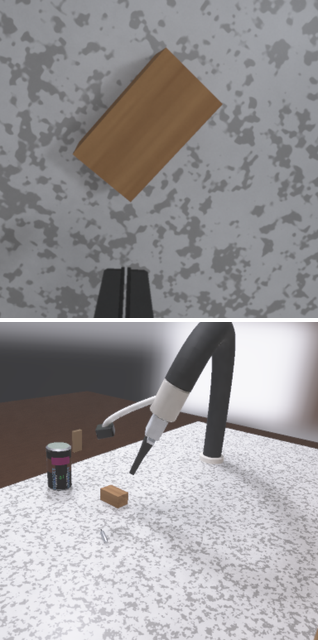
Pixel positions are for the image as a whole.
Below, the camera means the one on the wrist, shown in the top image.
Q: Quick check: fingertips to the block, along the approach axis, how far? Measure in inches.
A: 2.8 in
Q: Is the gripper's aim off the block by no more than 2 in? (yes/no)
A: yes
